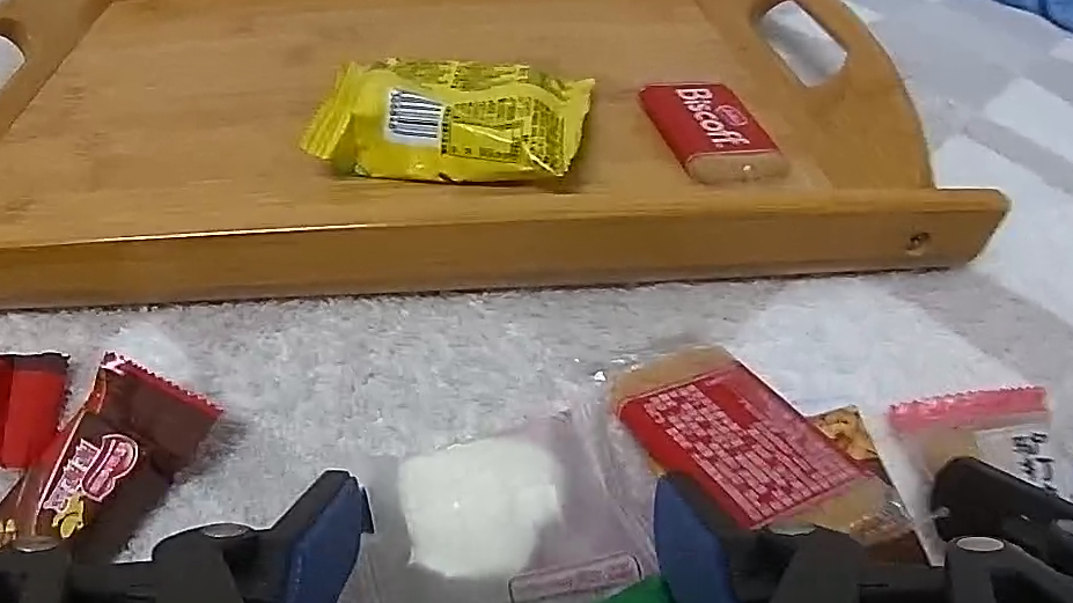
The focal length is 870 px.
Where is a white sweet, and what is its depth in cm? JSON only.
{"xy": [480, 505], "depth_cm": 18.7}
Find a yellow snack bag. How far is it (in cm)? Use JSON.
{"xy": [397, 118], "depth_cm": 25.8}
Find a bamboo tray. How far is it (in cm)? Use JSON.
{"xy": [133, 166], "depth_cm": 27.4}
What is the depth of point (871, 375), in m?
0.217
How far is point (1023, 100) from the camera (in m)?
0.374
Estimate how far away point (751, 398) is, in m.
0.190
